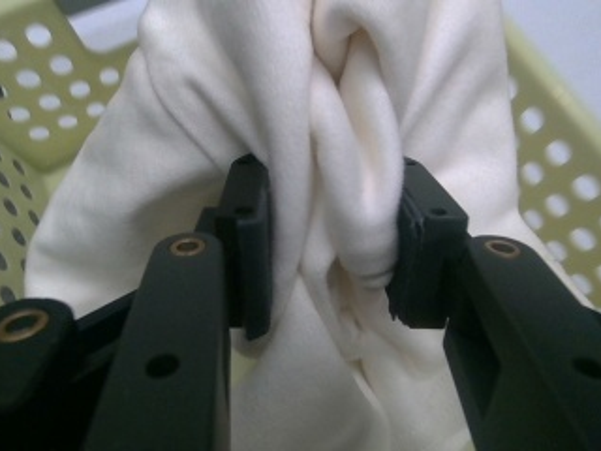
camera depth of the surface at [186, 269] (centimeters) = 7
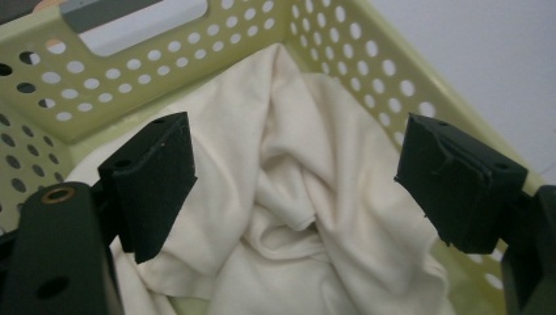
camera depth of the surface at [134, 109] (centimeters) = 22
